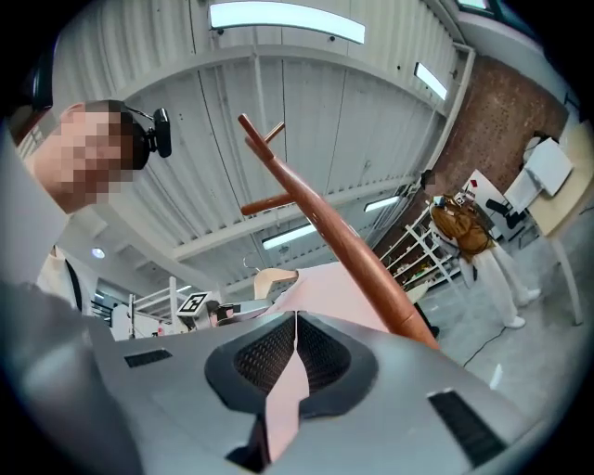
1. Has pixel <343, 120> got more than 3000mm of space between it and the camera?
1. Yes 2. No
2.
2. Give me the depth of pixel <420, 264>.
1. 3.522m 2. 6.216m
1.
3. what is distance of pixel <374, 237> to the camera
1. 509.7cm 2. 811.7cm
1.
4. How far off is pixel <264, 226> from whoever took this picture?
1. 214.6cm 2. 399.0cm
1.
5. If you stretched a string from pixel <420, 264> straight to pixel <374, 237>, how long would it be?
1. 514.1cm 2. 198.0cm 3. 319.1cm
2.
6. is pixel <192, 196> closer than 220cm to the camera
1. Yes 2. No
1.
